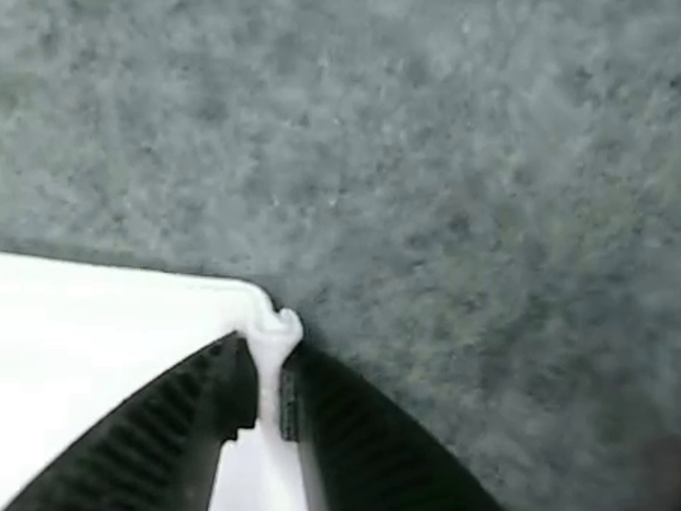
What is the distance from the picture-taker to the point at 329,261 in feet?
0.384

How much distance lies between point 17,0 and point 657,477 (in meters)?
0.139

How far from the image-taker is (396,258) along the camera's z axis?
0.117 meters

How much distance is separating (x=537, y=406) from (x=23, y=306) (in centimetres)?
9.4

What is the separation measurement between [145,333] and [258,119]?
0.140ft

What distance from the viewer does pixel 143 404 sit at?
10.4 centimetres

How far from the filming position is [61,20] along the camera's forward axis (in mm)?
102

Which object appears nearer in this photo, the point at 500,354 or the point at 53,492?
the point at 53,492

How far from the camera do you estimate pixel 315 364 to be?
0.388ft

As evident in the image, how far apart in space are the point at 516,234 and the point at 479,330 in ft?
0.061

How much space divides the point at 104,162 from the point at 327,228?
1.50 inches

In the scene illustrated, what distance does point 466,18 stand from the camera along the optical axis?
10.5 centimetres

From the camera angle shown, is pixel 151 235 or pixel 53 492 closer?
pixel 53 492

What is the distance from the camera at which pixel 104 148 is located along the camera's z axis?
0.109 metres

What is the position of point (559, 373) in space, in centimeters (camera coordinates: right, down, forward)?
(3.9, 2.1, 12.6)

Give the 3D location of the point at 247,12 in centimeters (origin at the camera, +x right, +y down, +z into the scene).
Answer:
(-1.4, -3.7, 10.3)

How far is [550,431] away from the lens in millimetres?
130

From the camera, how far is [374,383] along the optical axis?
0.126m

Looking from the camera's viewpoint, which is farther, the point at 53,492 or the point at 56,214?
the point at 56,214

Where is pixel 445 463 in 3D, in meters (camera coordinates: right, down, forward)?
(0.015, 0.029, 0.097)

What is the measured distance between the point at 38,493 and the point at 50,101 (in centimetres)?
5.9
